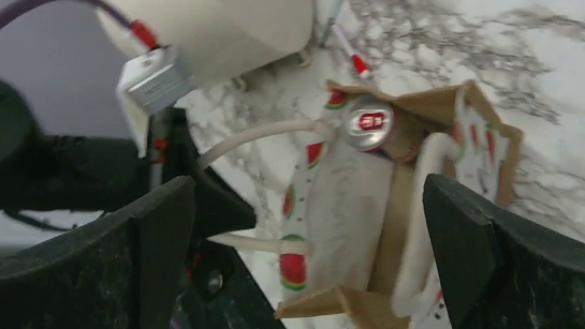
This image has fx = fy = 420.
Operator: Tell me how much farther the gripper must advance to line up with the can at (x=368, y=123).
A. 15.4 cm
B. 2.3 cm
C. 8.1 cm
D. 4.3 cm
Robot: A
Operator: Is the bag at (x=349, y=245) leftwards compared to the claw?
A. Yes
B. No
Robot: B
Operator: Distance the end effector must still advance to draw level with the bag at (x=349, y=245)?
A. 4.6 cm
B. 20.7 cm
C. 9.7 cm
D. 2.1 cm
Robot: C
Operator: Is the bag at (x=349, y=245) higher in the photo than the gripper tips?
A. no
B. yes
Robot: A
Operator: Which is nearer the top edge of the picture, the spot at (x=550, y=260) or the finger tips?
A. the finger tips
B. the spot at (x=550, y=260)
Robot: A
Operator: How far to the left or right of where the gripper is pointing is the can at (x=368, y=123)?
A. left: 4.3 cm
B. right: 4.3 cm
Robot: B
